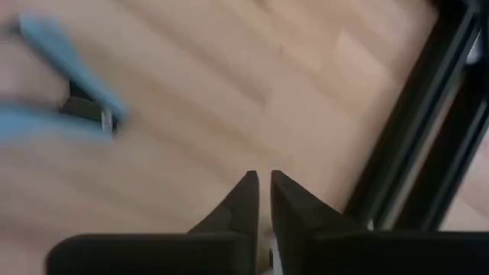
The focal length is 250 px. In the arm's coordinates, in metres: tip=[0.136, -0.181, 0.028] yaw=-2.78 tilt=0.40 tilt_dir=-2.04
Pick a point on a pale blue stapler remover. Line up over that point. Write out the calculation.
Pale blue stapler remover: pixel (65, 108)
Going straight down, the gripper lands at: (239, 164)
Gap right in the picture ≈ -0.087 m
Gap up in the picture ≈ 0.033 m
Picture right, in the arm's axes = (cos(yaw), sin(yaw)) = (cos(-2.78), sin(-2.78)) = (-0.935, -0.354)
Picture up, in the arm's axes = (-sin(yaw), cos(yaw)) = (0.354, -0.935)
Move = gap right × picture right + gap up × picture up = -0.087 × (-0.935, -0.354) + 0.033 × (0.354, -0.935) = (0.093, 0.000) m
Target = tip + move = (0.136, -0.181) + (0.093, 0.000) = (0.229, -0.181) m
Length of the move = √(0.093² + 0.000²) = 0.093 m
Lined up to begin with (within 0.02 m)? 0.093 ≥ 0.02, so no
